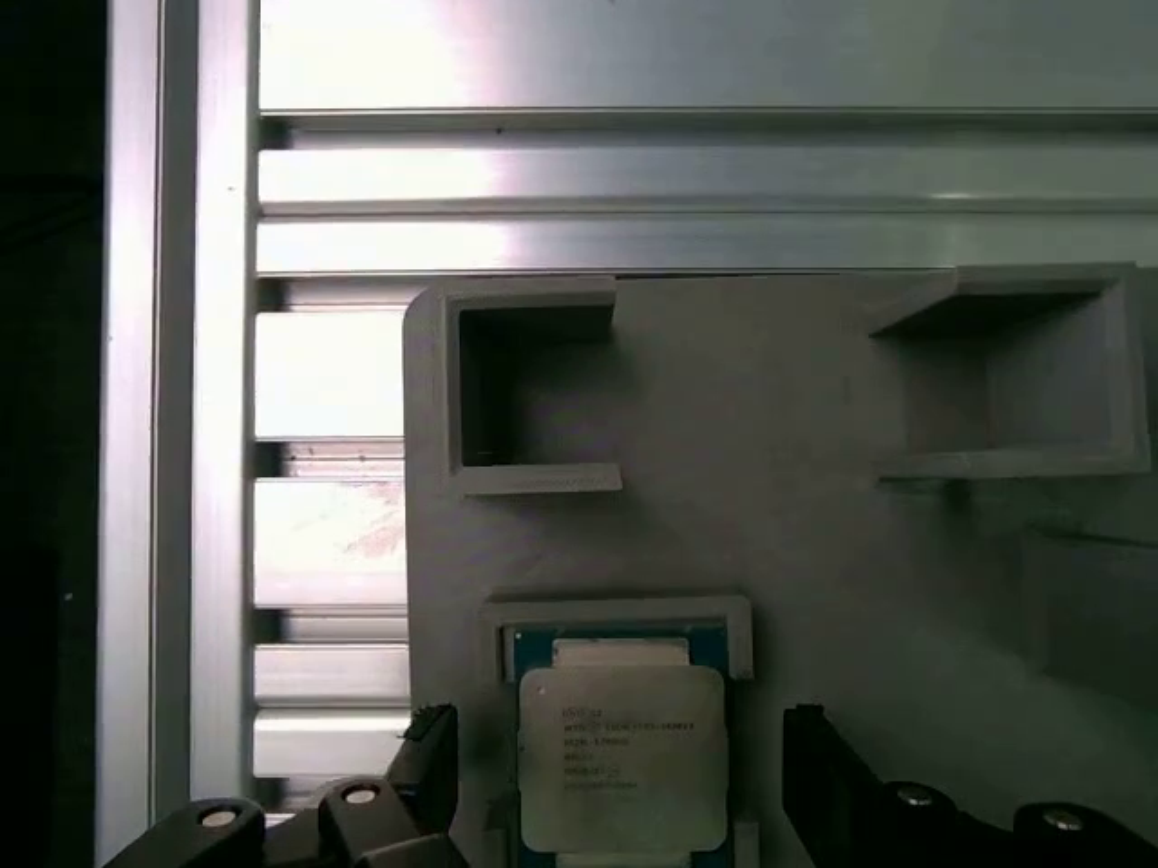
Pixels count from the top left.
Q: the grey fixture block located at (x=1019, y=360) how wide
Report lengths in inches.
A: To grasp the grey fixture block located at (x=1019, y=360), the gripper must open about 1.8 inches.
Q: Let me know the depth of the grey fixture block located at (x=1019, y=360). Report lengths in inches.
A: In this image, the depth of the grey fixture block located at (x=1019, y=360) is roughly 5.9 inches.
